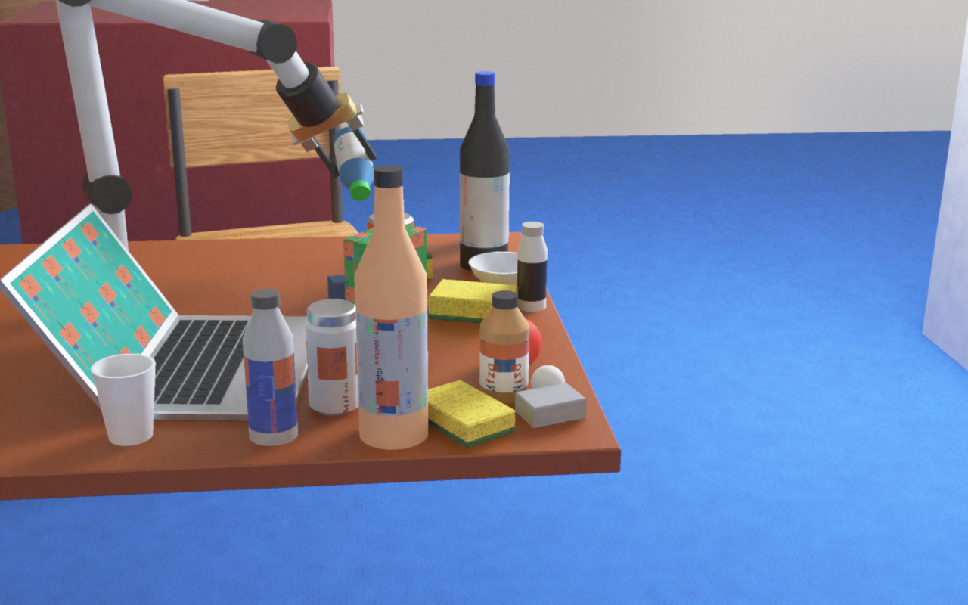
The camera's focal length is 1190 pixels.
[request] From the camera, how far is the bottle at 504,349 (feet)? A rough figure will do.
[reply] ~4 feet.
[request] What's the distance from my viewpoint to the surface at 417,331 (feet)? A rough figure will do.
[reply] ~4 feet.
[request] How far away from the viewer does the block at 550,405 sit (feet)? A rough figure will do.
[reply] ~4 feet.
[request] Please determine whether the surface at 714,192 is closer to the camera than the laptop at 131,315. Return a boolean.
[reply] False
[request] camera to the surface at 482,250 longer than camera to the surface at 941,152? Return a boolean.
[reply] False
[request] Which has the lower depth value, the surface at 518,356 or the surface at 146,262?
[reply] The surface at 518,356.
